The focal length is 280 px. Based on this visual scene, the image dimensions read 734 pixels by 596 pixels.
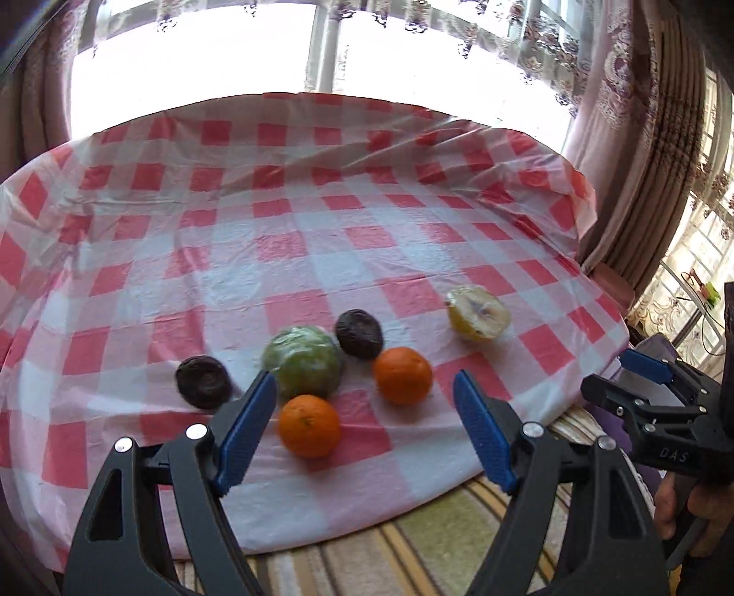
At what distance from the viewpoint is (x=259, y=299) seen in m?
0.25

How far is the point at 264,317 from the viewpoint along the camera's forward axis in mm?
234

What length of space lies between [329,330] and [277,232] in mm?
174

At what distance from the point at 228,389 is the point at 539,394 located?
0.25 metres

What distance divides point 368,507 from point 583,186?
587 mm

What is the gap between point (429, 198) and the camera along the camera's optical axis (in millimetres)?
497

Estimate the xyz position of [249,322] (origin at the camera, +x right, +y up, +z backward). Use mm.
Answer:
(-100, -18, -228)

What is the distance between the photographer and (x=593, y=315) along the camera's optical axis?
31.1 centimetres

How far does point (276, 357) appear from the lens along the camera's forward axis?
0.17 meters

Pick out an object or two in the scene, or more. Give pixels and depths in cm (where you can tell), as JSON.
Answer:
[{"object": "window", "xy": [207, 69]}, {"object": "fruits", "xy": [303, 362], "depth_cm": 17.3}]

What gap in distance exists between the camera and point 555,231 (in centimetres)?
40.8

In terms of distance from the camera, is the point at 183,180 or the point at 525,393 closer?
the point at 525,393

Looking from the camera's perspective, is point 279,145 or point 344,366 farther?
point 279,145

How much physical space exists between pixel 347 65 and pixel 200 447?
2.451 ft

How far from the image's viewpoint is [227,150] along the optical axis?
42.6 cm

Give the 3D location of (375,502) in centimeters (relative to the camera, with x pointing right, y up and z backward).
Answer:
(0.5, -12.2, -14.0)

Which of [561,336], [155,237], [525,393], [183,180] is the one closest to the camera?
[525,393]

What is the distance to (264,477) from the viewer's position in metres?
0.14
